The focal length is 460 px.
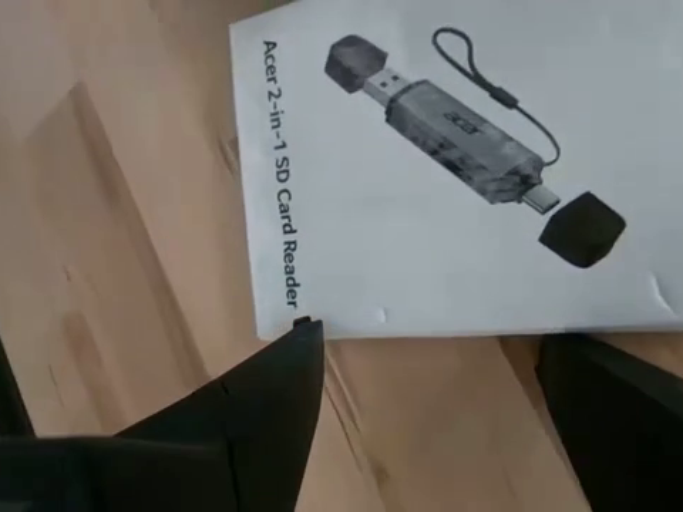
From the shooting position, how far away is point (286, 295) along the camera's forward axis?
4.51 inches

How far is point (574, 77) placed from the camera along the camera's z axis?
82 millimetres

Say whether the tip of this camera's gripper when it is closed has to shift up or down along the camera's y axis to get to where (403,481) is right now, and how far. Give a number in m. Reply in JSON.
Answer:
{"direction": "down", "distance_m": 0.038}

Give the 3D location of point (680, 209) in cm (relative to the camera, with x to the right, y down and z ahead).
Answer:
(6.0, -0.8, 7.5)

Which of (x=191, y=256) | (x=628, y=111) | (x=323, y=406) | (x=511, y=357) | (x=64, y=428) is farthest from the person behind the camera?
(x=64, y=428)

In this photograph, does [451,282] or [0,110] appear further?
[0,110]

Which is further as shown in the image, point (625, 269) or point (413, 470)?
point (413, 470)

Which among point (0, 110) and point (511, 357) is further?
point (0, 110)

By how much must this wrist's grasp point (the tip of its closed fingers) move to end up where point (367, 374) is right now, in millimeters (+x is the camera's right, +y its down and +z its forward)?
(-16, 11, 10)

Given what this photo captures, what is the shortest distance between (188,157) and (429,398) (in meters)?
0.099

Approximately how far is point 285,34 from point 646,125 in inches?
3.21

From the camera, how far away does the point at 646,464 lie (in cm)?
6.3

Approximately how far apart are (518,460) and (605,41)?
3.52 inches

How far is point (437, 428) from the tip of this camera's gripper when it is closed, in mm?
24

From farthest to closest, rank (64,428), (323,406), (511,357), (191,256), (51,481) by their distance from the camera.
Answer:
1. (64,428)
2. (191,256)
3. (323,406)
4. (511,357)
5. (51,481)

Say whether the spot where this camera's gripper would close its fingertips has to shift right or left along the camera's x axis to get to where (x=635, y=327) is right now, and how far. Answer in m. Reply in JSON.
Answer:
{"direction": "right", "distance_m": 0.031}

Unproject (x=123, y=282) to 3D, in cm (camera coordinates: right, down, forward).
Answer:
(-7.1, 0.9, 15.9)

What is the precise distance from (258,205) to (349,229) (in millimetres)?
27

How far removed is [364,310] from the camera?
0.340 feet

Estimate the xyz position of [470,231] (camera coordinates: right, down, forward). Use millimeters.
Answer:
(26, -5, 92)

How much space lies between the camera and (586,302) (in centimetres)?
8.2

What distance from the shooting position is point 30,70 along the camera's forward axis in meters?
0.178

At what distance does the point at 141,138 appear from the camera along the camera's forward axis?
0.154 m

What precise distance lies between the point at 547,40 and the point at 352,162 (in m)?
0.046

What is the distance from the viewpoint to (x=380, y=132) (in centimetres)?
10.1

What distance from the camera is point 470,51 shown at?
0.091 meters

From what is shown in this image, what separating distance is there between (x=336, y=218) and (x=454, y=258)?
0.096ft
